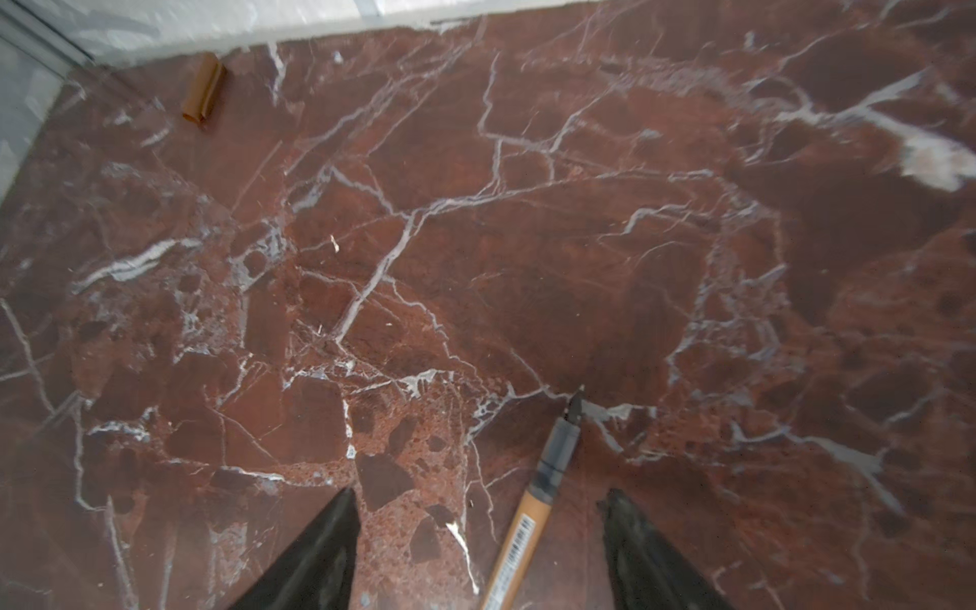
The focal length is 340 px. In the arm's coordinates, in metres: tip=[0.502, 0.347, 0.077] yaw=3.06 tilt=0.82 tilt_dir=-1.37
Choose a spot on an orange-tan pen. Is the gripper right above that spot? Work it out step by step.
Orange-tan pen: at (526, 528)
Spot straight below the gripper: (511, 475)
Error right in the image ≈ 0.007 m
Error up in the image ≈ -0.017 m
Image right, in the arm's axes = (cos(yaw), sin(yaw)) = (cos(3.06), sin(3.06)) = (-0.997, 0.082)
Image up, in the arm's axes = (-sin(yaw), cos(yaw)) = (-0.082, -0.997)
Move = error right * image right + error up * image up = 0.007 * (-0.997, 0.082) + (-0.017) * (-0.082, -0.997) = (-0.006, 0.018) m
Target = tip + move = (0.502, 0.347) + (-0.006, 0.018) = (0.496, 0.365) m
Length of the move = sqrt((-0.006)^2 + 0.018^2) = 0.019 m
Lined up (within 0.02 m)? 0.019 < 0.02, so yes
